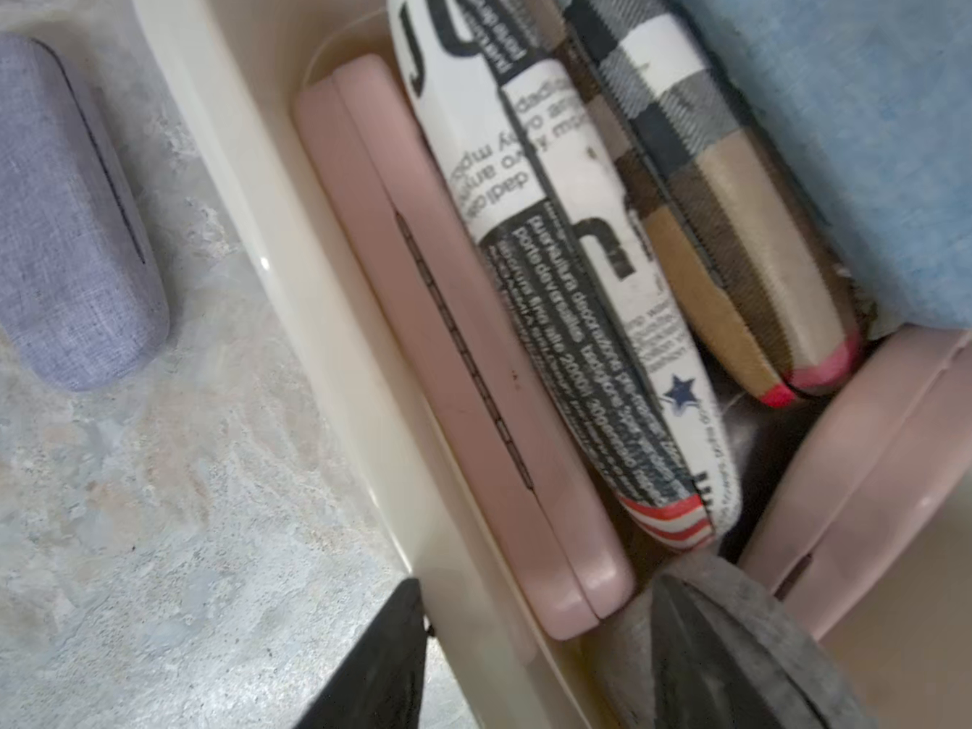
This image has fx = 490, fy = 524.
Input: If the end effector travels 3 cm straight along where it's pointed, does it stop short of the cream tub located at (197, 109)? Reply YES or NO.
Output: YES.
Input: In the gripper frame, how far must I translate up or down so I'm aligned with the cream tub located at (197, 109)? [centimeters]
Output: Target offset 7.9 cm up.
Input: Operator check: the cream tub located at (197, 109) left or right of TCP?
Output: From what I can see, left.
